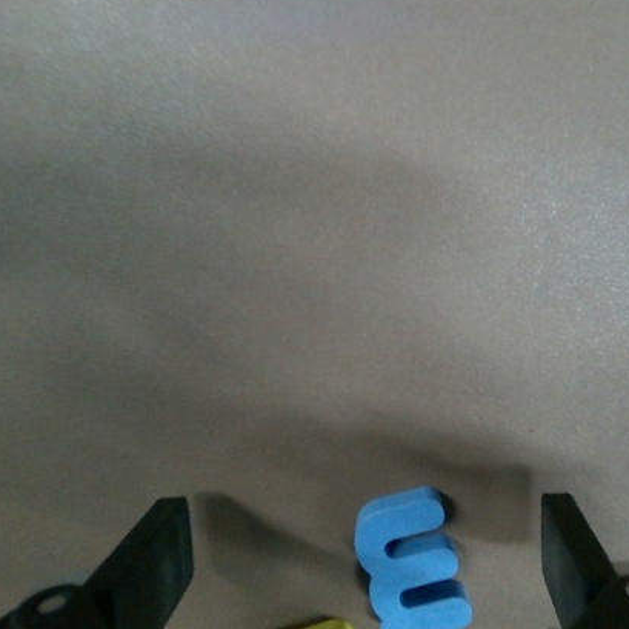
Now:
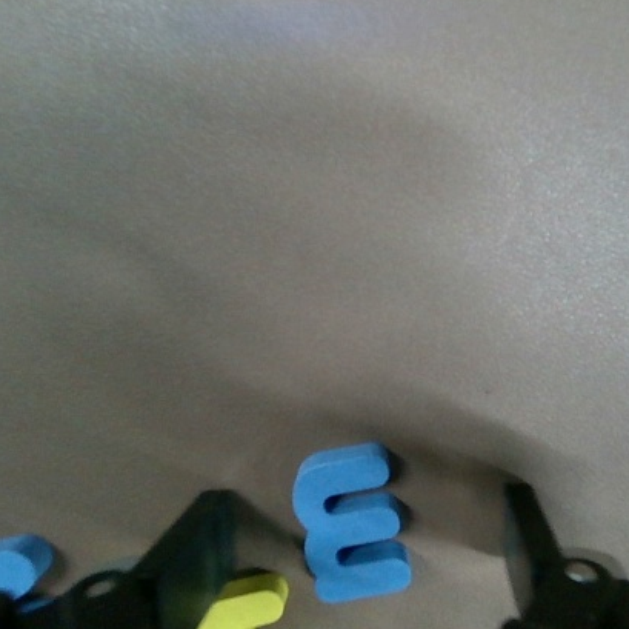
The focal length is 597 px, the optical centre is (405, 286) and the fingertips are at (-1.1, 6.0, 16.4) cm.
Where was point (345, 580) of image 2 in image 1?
[409, 622]
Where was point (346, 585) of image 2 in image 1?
[411, 626]
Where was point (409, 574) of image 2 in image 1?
[470, 611]
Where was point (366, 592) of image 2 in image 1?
out of view
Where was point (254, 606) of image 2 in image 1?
out of view
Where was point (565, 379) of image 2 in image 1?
[603, 413]
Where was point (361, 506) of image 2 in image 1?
[420, 548]
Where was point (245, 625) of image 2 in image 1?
out of view
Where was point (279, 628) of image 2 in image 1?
out of view
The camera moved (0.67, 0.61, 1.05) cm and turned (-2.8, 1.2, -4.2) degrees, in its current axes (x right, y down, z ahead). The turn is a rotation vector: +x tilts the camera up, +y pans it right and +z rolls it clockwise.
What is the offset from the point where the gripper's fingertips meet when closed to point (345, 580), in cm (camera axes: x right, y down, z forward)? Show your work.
Same point in image 1: (409, 622)
Lens distortion: small
Without the rotation = (409, 622) rotated by (2.8, -1.2, 4.2) degrees = (374, 584)
Parallax in x = 374 - 345 = 29 px
Pixels from centre = 374 - 405 = -31 px
Depth = (focal length * move right - pixels from centre * move ahead) / parallax = (597 * 0.67 - (-31) * 1.05) / 29 = (399.99 - (-32.55)) / 29 = 432.54 / 29 = 14.9 cm
Right of the camera = (x - centre x) * depth / focal length = (345 - 405) * 14.9 / 597 = -1.5 cm
Down from the camera = (y - centre y) * depth / focal length = (580 - 286) * 14.9 / 597 = 7.3 cm
Offset = (right, down, depth) - fingertips = (-1.5, 7.3, 14.9) - (-1.1, 6.0, 16.4) = (-0.4, 1.3, -1.5) cm
If I closed now, would that point be between the fingertips? maybe
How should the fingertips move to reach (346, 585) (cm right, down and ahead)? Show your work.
Same point in image 1: (411, 626)
Lens distortion: small
Without the rotation = (411, 626) rotated by (2.8, -1.2, 4.2) degrees = (375, 588)
Parallax in x = 375 - 346 = 29 px
Pixels from centre = 375 - 405 = -30 px
Depth = (focal length * move right - pixels from centre * move ahead) / parallax = (597 * 0.67 - (-30) * 1.05) / 29 = (399.99 - (-31.5)) / 29 = 431.49 / 29 = 14.9 cm
Right of the camera = (x - centre x) * depth / focal length = (346 - 405) * 14.9 / 597 = -1.5 cm
Down from the camera = (y - centre y) * depth / focal length = (585 - 286) * 14.9 / 597 = 7.5 cm
Offset = (right, down, depth) - fingertips = (-1.5, 7.5, 14.9) - (-1.1, 6.0, 16.4) = (-0.4, 1.5, -1.5) cm
If I closed now, would that point be between the fingertips? maybe
